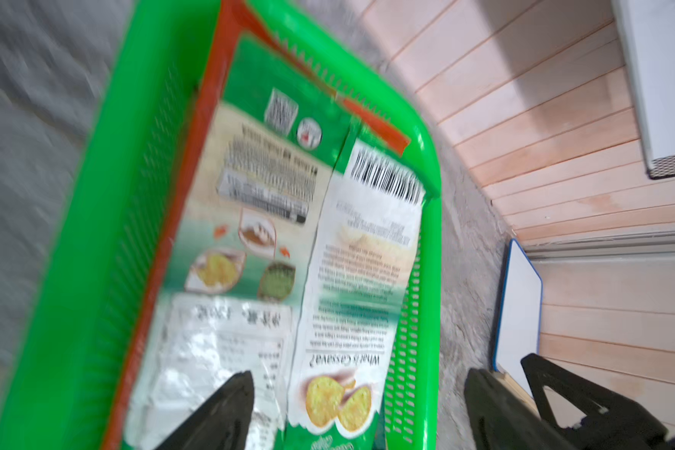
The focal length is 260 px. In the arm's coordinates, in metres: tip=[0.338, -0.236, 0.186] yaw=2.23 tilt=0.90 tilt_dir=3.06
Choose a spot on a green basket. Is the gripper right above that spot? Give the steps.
Green basket: pixel (57, 409)
Spot straight below the gripper: (260, 333)
Gap right in the picture ≈ -0.087 m
Gap up in the picture ≈ -0.016 m
Picture right, in the arm's axes = (cos(yaw), sin(yaw)) = (cos(2.23), sin(2.23)) = (-0.612, 0.790)
Picture up, in the arm's axes = (-sin(yaw), cos(yaw)) = (-0.790, -0.612)
Move = gap right * picture right + gap up * picture up = -0.087 * (-0.612, 0.790) + (-0.016) * (-0.790, -0.612) = (0.066, -0.059) m
New position = tip + move = (0.338, -0.236) + (0.066, -0.059) = (0.404, -0.295) m
Distance to move = sqrt(0.066^2 + (-0.059)^2) = 0.089 m
Lined up (within 0.02 m)? 0.089 >= 0.02, so no
